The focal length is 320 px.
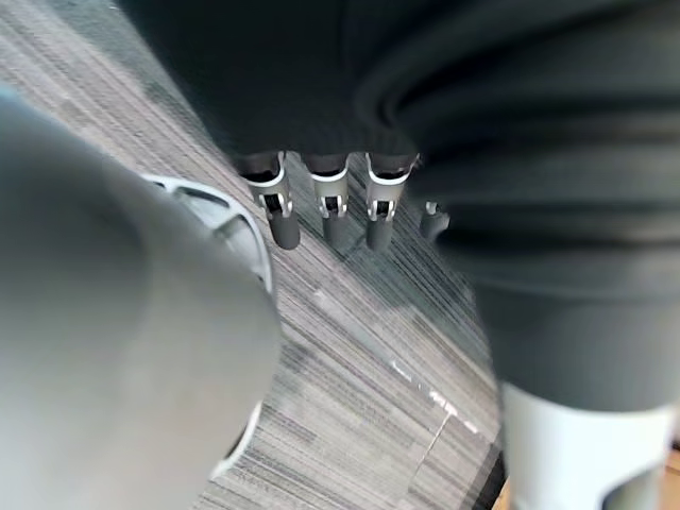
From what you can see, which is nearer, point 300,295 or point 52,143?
point 52,143

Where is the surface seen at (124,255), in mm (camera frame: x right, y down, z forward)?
(-74, -3, 106)

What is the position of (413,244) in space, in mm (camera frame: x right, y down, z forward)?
(123, -39, 611)

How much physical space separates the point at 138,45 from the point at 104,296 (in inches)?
20.00

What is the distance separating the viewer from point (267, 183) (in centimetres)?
13.3

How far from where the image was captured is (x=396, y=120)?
67mm

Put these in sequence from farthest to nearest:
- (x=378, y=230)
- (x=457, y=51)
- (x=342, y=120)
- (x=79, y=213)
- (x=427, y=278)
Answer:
1. (x=427, y=278)
2. (x=378, y=230)
3. (x=79, y=213)
4. (x=342, y=120)
5. (x=457, y=51)

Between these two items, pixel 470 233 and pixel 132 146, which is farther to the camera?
pixel 132 146

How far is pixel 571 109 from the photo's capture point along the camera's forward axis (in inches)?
1.80

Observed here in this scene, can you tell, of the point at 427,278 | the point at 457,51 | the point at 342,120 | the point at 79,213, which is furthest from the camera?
the point at 427,278

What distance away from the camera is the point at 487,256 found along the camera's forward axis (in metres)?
0.060

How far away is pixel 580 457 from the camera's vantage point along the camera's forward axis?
0.204 ft

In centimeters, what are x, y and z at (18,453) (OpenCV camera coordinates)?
(-8.0, 4.5, 7.6)

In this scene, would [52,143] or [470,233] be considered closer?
[470,233]

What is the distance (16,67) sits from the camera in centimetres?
39.6

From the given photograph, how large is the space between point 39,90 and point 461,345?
2.623ft

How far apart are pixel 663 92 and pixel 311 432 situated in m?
0.649

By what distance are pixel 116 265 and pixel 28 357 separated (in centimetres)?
3.3

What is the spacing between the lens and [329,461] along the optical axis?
61.1 centimetres

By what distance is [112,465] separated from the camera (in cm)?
9.9

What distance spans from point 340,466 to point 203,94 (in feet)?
2.279

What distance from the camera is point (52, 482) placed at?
0.083 m
